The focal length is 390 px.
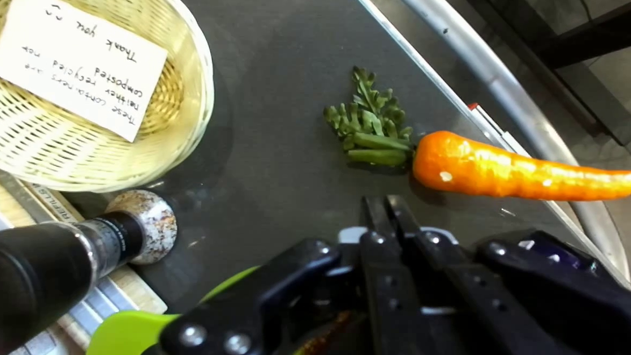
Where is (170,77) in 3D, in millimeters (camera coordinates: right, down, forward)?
(-115, -79, 313)

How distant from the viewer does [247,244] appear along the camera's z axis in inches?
12.76

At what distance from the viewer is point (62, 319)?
0.839ft

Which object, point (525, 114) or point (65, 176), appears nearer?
point (65, 176)

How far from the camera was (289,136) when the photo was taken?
0.31 meters

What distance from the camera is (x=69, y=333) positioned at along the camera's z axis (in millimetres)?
258

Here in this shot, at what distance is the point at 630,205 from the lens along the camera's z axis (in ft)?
3.65

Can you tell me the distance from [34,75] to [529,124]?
0.43 meters

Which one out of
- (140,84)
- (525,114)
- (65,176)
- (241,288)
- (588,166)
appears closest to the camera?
(241,288)

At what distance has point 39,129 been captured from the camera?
1.007 feet

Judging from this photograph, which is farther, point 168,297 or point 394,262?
point 168,297

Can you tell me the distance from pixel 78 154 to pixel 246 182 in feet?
0.42

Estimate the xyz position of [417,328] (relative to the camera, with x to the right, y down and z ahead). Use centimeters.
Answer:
(2.0, 3.0, 7.9)

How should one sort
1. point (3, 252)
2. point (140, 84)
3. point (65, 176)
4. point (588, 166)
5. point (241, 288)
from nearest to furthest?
point (241, 288) < point (3, 252) < point (65, 176) < point (140, 84) < point (588, 166)

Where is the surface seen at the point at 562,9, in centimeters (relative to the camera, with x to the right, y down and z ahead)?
(64.5, -43.7, 103.8)

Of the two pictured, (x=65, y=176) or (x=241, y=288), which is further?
(x=65, y=176)

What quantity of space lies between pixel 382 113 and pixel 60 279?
22.3 cm

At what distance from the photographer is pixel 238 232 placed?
0.32 m

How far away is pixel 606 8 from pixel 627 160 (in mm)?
410

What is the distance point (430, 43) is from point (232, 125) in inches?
8.28

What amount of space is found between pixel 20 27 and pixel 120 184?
161mm

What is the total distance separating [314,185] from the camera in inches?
12.29

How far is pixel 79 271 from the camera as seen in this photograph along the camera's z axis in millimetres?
214
